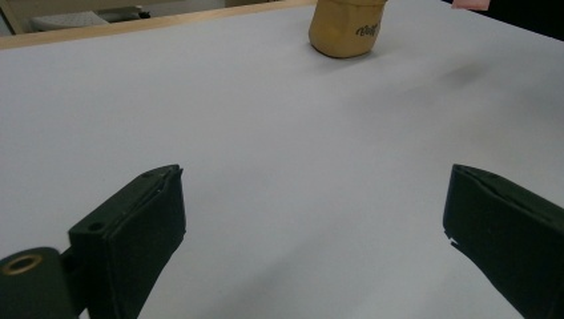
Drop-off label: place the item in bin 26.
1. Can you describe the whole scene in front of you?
A smooth white or pale grey surface fills most of the view, with dark gripper fingers on the left and right. Towards the back stands a tan container with dark lettering, and a bit of something pink shows at the top right. A light wood-coloured edge runs along the far side of the surface.
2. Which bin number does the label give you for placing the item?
Bin 26.
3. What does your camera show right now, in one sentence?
I see a mostly empty white tabletop between two dark gripper fingers, with a tan container with dark writing on it near the far side.
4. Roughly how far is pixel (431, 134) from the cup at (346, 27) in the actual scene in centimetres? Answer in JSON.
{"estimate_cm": 15}
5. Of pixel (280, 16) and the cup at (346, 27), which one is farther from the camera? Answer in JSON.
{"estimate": "pixel (280, 16)"}
